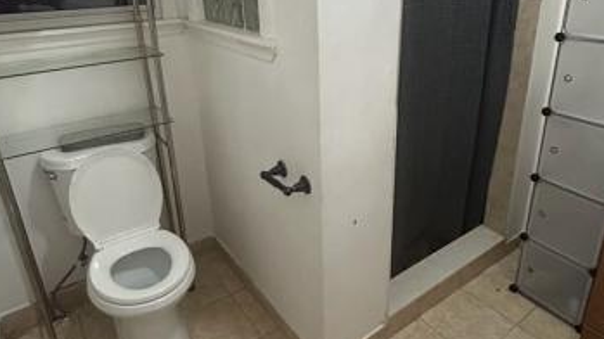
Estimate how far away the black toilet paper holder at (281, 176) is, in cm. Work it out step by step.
Endpoints: (268, 167), (310, 194)
Real size ≈ 16.2 cm
Size in pixels = √((310 − 268)² + (194 − 167)²) = 50 px
Focal length ≈ 410 px
Distance from the camera = focal length × real size ÷ size in pixels = 410 × 16.2 ÷ 50 = 132.8 cm
